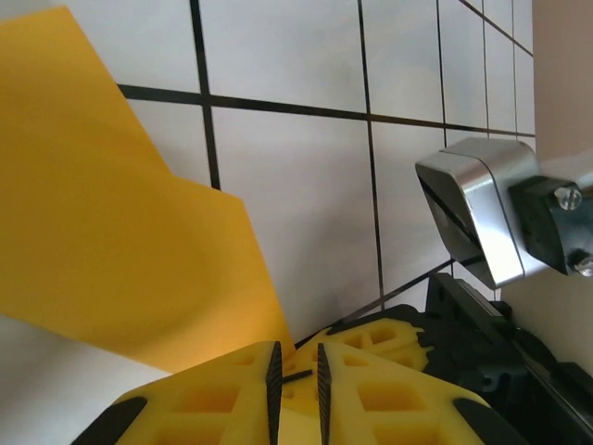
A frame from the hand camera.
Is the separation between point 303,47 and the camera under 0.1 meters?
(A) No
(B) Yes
A
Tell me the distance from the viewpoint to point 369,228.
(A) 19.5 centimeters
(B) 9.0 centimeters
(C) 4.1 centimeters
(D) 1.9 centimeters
A
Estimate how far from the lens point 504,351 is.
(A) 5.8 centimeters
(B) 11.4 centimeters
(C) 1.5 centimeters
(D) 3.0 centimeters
B
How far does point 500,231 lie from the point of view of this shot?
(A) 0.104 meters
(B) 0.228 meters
A
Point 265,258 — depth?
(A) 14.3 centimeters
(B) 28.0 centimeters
A
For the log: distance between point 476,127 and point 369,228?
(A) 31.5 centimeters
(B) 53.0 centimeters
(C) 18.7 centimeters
C
